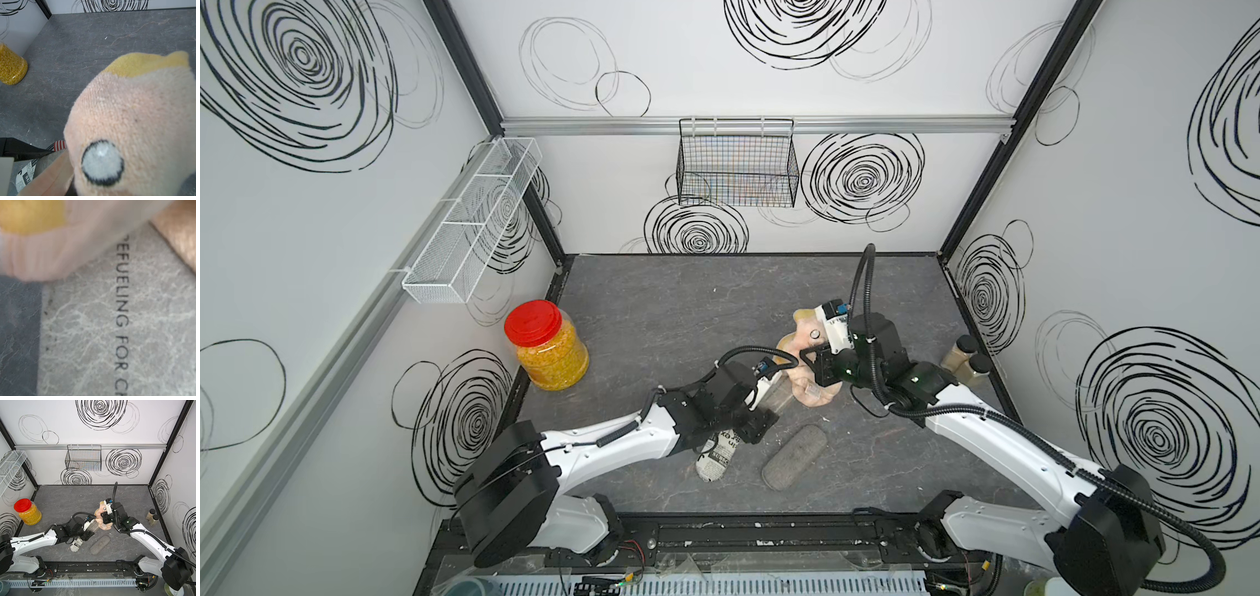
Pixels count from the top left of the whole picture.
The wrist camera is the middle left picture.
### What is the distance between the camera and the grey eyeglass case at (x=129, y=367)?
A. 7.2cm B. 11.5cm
A. 7.2cm

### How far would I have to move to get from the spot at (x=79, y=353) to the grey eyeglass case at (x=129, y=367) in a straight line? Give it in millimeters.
18mm.

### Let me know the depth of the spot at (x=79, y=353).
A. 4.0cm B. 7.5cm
B. 7.5cm

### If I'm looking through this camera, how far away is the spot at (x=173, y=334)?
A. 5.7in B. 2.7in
B. 2.7in

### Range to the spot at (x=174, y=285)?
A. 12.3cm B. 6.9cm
B. 6.9cm

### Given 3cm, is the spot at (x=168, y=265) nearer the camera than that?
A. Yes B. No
B. No

